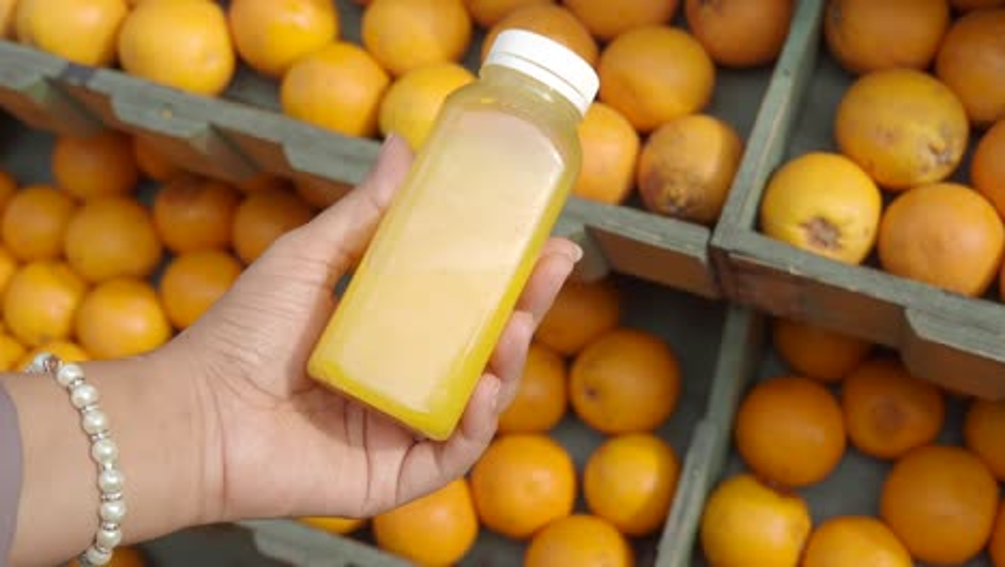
Does the plastic bottle at <462, 237> surpass 3 centimetres in width? Answer yes or no.
Answer:
yes
Width of the orange at <902, 127> please. A rough figure will do.
Answer:
Maybe 6 centimetres.
Say the depth of the plastic bottle at <462, 237>. A rough figure will do.
Answer:
61 centimetres, roughly.
